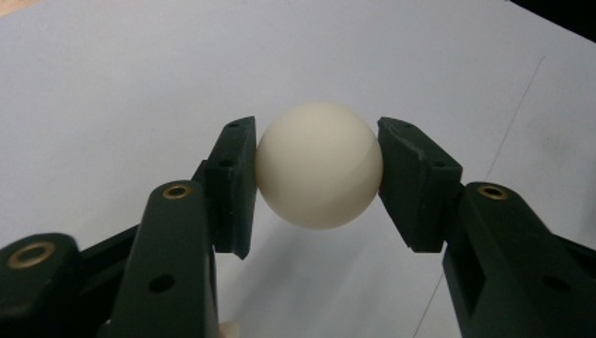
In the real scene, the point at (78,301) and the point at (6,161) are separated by 13.5cm, point to point.
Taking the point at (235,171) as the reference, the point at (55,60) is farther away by 10.3cm.
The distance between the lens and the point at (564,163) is 20.5cm.
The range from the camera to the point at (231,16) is 22.6cm.
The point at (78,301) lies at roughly 6.1cm from the camera.
